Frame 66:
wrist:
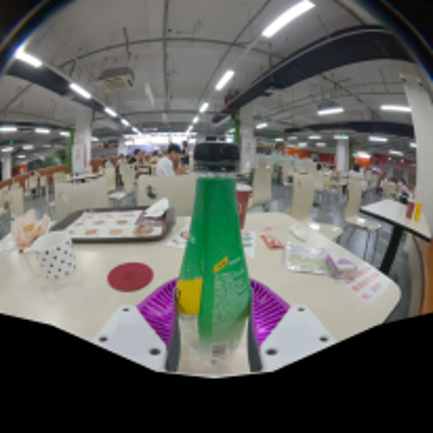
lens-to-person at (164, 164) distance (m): 2.3
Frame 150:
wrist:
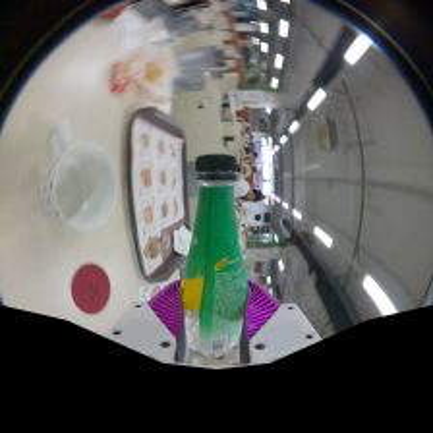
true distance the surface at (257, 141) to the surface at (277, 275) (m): 5.7
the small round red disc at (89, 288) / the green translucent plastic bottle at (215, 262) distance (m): 0.2
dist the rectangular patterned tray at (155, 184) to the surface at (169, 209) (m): 0.1
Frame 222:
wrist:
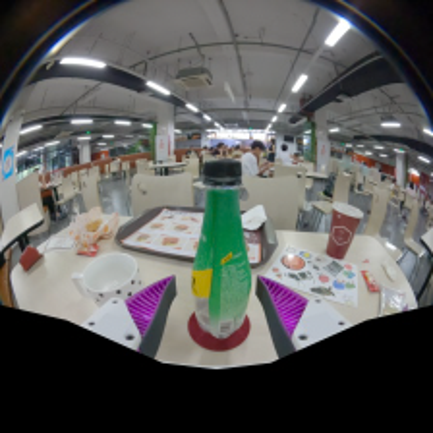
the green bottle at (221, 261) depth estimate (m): 0.1
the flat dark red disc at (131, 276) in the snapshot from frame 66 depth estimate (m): 0.3
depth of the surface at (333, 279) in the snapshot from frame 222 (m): 0.3
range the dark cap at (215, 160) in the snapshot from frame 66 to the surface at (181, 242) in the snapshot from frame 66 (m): 0.4
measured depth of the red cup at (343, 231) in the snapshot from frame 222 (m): 0.3
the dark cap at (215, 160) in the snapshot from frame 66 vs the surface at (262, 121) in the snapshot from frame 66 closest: dark cap at (215, 160) in the snapshot from frame 66
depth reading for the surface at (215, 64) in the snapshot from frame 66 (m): 3.1
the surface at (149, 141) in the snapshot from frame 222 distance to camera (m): 5.8
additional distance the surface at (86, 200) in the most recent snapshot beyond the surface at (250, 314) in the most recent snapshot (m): 0.9
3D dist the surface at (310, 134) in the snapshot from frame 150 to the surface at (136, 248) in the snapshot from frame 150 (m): 5.7
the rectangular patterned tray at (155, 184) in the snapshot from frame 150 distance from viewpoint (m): 0.4
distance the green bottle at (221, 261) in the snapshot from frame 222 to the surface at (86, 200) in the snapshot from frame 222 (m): 1.5
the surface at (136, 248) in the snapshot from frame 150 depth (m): 0.3
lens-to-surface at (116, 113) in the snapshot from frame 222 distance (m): 4.6
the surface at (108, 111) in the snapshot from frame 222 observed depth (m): 4.2
